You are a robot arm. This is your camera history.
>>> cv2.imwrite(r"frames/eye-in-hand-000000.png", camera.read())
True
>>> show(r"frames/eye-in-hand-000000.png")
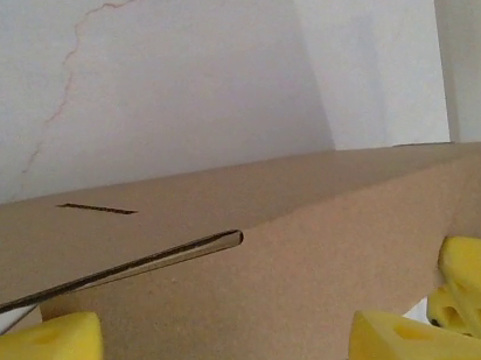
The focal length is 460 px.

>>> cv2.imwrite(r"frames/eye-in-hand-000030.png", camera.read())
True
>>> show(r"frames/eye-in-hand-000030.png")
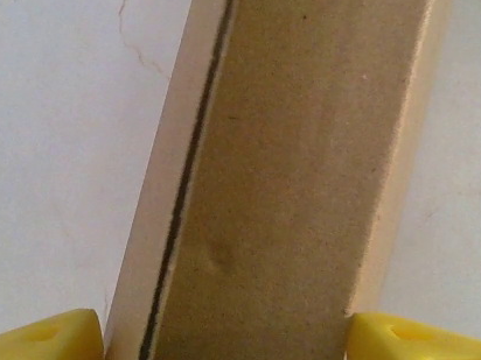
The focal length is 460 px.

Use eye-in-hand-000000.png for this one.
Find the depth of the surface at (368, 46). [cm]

About 45.5 centimeters.

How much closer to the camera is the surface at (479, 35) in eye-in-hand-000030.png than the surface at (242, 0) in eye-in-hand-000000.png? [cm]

10.5 centimeters.

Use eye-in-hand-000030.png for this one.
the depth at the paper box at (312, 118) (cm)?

About 9.3 centimeters.

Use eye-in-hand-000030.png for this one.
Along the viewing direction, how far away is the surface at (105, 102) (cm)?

About 30.4 centimeters.

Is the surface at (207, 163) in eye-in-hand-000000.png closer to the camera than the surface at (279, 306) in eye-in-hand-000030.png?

No.

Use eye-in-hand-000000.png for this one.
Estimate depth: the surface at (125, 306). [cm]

About 9.7 centimeters.

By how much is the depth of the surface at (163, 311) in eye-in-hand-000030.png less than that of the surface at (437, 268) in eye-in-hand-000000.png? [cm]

10.4 centimeters.

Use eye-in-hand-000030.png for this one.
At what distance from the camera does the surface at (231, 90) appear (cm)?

About 9.0 centimeters.

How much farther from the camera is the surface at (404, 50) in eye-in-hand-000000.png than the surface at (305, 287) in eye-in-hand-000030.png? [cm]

41.7 centimeters.

